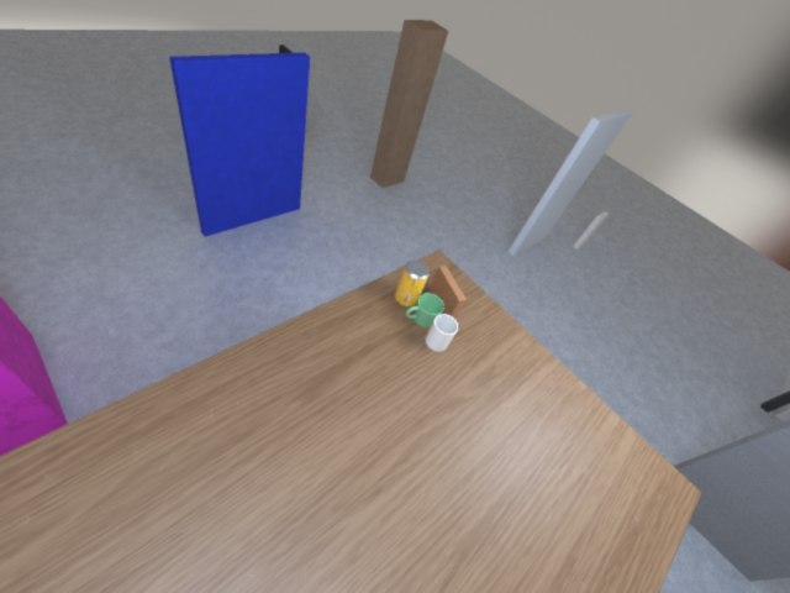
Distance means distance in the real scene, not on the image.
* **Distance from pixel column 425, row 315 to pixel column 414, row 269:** 12.1 cm
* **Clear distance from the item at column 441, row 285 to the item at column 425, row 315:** 2.8 cm
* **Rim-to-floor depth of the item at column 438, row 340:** 7.1 cm
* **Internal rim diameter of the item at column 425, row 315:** 6.8 cm
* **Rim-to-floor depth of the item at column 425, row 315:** 5.7 cm
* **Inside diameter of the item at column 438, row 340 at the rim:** 5.7 cm
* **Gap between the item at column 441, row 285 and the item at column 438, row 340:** 4.9 cm
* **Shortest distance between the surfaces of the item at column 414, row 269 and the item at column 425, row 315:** 1.2 cm
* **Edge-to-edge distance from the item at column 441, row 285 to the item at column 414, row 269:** 5.3 cm
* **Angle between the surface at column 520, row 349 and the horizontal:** 0°
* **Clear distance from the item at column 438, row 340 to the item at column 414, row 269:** 9.2 cm
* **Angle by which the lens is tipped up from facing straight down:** 42°
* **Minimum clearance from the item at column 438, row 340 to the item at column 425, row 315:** 1.1 cm
